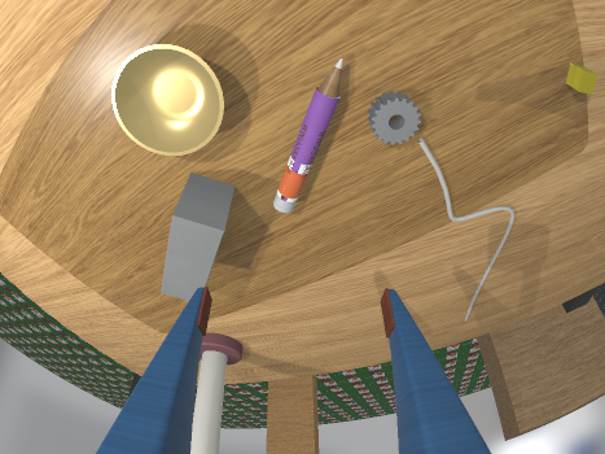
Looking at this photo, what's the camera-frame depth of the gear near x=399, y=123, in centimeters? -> Approx. 22.9 centimeters.
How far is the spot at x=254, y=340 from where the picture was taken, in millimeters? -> Approx. 490 millimeters.
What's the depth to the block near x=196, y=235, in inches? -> Approx. 9.4 inches.
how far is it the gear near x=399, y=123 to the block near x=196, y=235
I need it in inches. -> Approx. 7.0 inches.
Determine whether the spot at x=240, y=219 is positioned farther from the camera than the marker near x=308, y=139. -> Yes.
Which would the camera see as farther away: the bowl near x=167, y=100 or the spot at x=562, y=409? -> The spot at x=562, y=409.
